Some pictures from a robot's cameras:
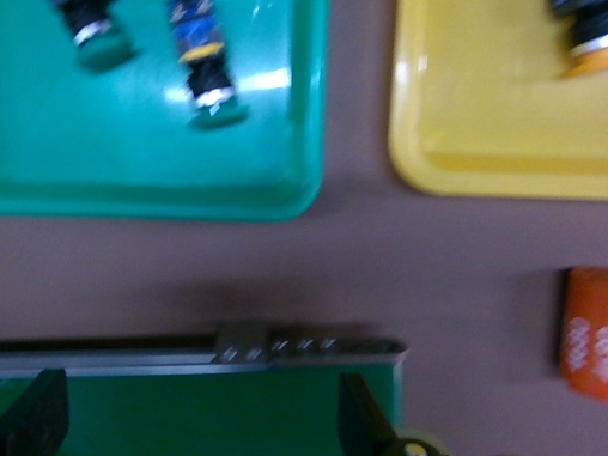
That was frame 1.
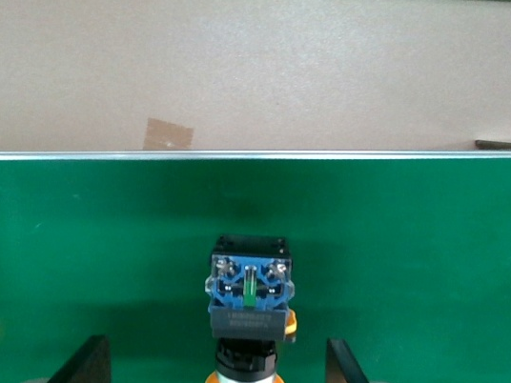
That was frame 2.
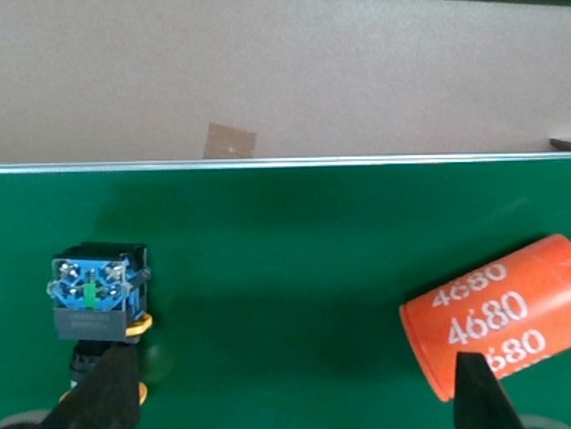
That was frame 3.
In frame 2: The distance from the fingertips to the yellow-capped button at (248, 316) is 3 cm.
